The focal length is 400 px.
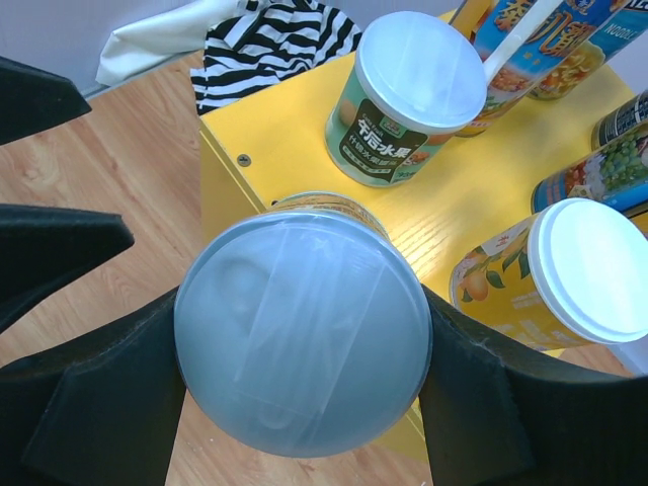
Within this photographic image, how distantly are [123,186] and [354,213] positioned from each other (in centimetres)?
50.7

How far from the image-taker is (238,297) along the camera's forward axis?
10.4 centimetres

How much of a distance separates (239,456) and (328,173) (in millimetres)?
402

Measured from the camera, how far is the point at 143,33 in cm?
60.6

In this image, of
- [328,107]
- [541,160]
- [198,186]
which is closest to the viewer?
[328,107]

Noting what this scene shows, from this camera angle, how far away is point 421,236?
0.778 feet

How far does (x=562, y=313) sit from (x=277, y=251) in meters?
0.13

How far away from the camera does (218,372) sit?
0.347 ft

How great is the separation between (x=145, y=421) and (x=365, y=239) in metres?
0.07

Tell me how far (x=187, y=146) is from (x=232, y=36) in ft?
0.70

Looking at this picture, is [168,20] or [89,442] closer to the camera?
[89,442]

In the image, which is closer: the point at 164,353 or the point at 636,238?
the point at 164,353

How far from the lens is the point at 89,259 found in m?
0.11

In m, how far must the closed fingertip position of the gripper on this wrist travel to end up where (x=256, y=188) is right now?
0.09

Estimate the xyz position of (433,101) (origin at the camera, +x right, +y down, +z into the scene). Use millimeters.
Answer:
(51, -63, 179)

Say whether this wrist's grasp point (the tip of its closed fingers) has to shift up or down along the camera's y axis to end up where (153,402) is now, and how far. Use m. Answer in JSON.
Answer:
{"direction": "down", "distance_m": 0.024}

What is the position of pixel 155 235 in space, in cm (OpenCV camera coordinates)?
(-22.8, -0.7, 54.0)

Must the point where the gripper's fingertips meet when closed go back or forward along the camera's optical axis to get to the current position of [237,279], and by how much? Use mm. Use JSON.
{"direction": "back", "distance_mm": 45}

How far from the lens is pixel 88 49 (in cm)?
57.9

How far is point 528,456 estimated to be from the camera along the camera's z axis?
0.06m

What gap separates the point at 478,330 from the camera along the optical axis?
0.10 m

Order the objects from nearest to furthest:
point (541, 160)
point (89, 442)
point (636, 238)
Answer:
point (89, 442) → point (636, 238) → point (541, 160)

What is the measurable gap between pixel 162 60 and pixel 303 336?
68.9 cm

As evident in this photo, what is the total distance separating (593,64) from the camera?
0.27 m

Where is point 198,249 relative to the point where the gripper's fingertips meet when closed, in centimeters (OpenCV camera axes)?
(-16.4, -0.7, 40.0)

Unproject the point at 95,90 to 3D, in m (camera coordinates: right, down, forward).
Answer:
(-0.366, -0.243, 0.633)

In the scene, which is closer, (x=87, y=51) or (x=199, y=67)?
(x=87, y=51)
